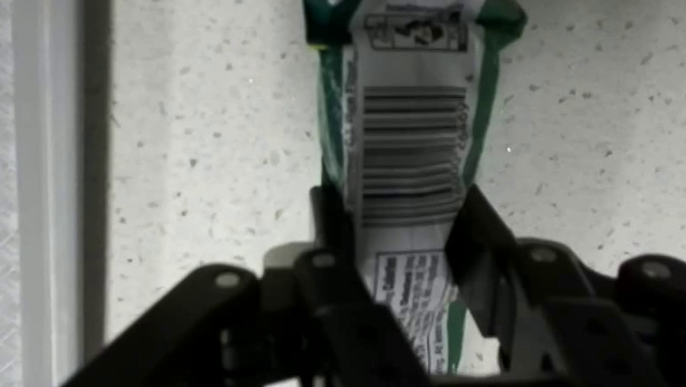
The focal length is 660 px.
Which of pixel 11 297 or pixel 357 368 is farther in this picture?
pixel 11 297

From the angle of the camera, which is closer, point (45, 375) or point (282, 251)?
point (282, 251)

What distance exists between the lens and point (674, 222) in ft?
0.821

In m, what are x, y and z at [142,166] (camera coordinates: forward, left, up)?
(0.200, 0.062, 0.008)

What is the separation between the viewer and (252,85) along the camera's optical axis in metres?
0.197

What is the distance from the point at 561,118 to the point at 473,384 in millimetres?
146

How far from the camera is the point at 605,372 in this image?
3.60 inches

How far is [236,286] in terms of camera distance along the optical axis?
0.119 metres

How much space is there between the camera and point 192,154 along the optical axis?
20.2cm

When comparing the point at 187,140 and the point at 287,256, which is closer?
the point at 287,256

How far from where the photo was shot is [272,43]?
0.632ft

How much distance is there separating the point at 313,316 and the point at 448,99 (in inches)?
2.41

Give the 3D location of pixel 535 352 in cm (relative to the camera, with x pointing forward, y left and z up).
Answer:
(11.0, -3.0, -2.5)

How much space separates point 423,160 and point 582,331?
0.058 metres

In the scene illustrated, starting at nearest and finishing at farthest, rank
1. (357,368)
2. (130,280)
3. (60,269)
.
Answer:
(357,368) < (60,269) < (130,280)

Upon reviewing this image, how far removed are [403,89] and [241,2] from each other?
0.069 meters

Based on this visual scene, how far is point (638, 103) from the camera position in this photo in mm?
227

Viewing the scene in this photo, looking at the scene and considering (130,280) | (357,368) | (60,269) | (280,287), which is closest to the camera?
(357,368)

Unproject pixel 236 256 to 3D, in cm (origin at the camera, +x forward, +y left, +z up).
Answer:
(22.0, 3.6, -2.1)

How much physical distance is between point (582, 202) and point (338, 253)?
0.446 ft

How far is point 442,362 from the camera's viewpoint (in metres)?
0.173

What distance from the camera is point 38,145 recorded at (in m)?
0.180

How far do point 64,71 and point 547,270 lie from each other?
12.4cm
